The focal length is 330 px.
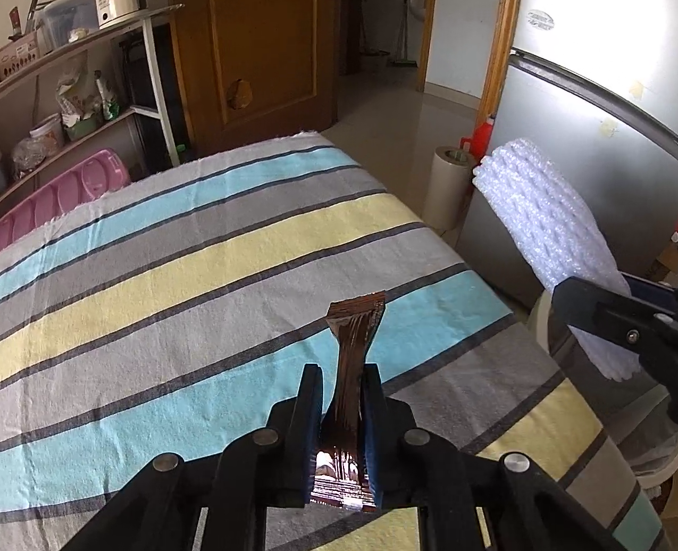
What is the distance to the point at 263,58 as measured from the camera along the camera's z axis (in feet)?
3.41

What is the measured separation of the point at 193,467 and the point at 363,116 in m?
1.93

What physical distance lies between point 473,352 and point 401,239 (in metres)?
0.10

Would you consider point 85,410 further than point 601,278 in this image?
Yes

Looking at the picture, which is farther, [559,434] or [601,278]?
[559,434]

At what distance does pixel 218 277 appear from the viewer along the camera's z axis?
0.690ft

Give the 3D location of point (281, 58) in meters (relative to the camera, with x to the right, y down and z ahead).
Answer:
(-0.234, -0.882, 1.099)

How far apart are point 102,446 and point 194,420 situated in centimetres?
6.2

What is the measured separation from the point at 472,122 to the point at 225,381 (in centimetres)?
219.6

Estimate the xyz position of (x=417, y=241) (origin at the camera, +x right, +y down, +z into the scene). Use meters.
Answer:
(0.058, -0.025, 0.237)

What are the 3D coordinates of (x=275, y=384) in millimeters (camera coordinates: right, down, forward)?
(-33, 56, 161)

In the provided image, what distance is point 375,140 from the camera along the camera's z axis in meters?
1.49

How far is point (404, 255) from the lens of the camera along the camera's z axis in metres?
0.23

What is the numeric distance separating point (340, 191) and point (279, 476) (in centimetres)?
24.4

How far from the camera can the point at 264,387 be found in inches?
6.27

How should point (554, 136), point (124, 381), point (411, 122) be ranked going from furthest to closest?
point (411, 122), point (554, 136), point (124, 381)

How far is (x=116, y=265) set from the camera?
218 mm

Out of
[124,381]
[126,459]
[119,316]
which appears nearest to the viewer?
[126,459]

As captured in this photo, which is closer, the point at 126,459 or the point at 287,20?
the point at 126,459

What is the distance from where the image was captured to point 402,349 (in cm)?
17.6

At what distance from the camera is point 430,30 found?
1.83 metres

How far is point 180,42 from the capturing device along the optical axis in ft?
2.47

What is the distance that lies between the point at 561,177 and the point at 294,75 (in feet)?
4.57
